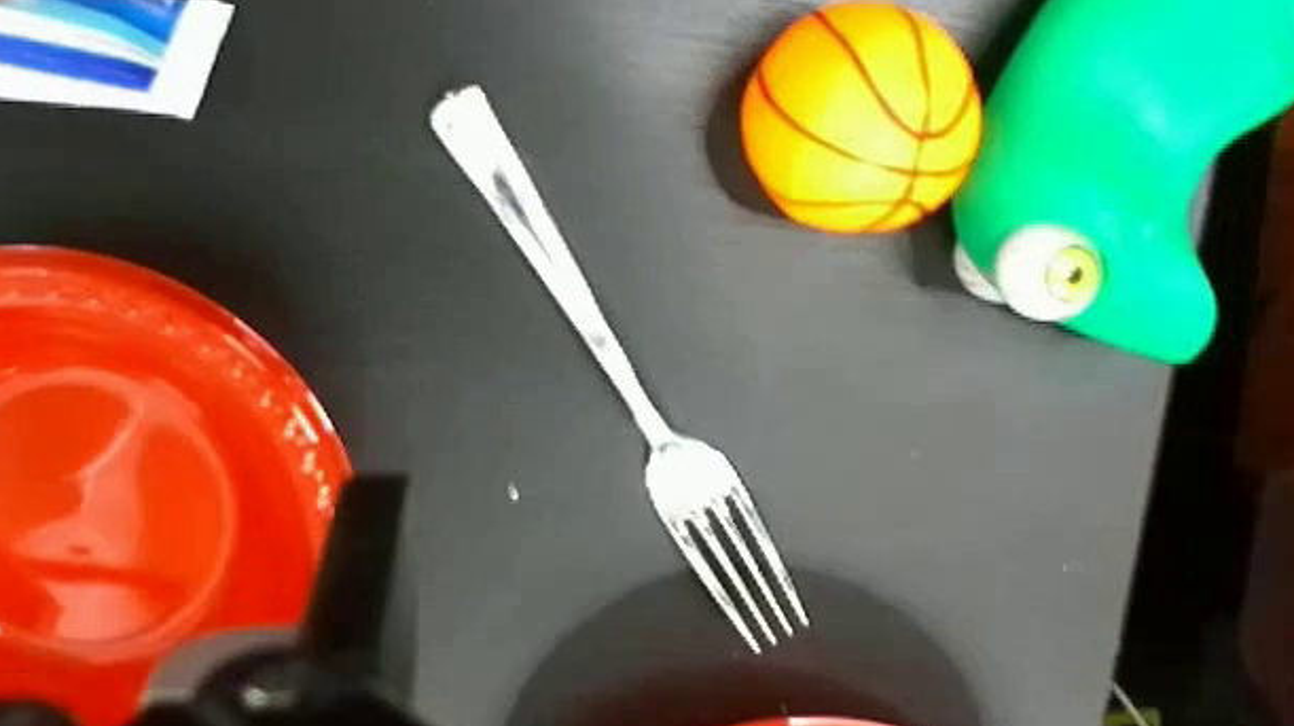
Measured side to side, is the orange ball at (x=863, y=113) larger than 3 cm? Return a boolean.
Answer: True
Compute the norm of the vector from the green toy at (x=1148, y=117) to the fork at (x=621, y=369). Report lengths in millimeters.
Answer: About 162 mm
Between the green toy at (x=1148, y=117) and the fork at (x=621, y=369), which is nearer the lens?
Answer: The green toy
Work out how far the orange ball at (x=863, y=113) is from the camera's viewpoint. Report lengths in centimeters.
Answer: About 39.9 cm
